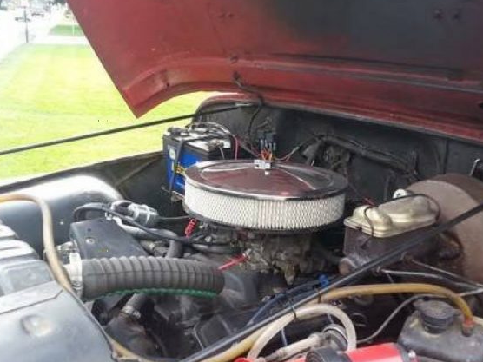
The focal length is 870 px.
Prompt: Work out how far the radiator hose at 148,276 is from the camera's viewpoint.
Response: Around 166.5 centimetres.

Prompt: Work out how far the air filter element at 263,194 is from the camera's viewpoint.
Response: Around 174.6 centimetres.

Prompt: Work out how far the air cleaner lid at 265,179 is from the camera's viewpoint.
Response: Around 191.5 centimetres.

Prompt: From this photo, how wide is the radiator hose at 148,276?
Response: I'd estimate 6.0 centimetres.

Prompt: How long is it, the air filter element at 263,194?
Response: Probably 32.8 centimetres.

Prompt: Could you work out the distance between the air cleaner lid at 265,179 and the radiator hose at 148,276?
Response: Approximately 38.8 centimetres.

